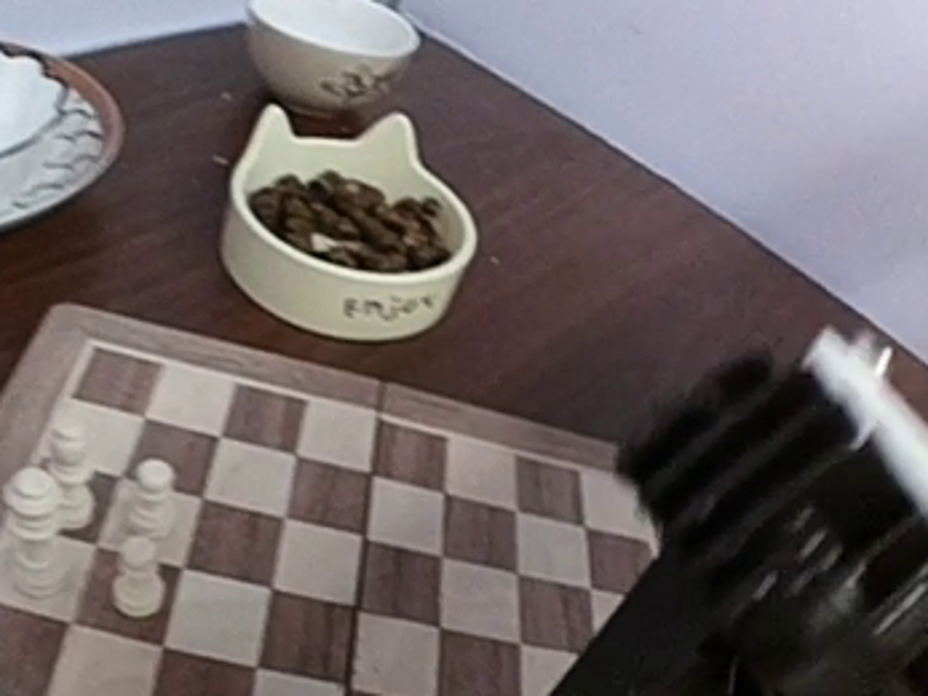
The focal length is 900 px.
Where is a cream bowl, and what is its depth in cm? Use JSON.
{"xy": [332, 301], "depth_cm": 41.5}
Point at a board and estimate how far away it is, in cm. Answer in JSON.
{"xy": [394, 558], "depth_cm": 31.3}
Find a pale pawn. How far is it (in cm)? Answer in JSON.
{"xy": [30, 496], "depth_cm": 23.0}
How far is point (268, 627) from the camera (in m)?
0.277
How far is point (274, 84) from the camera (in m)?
0.565
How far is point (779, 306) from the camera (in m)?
0.605
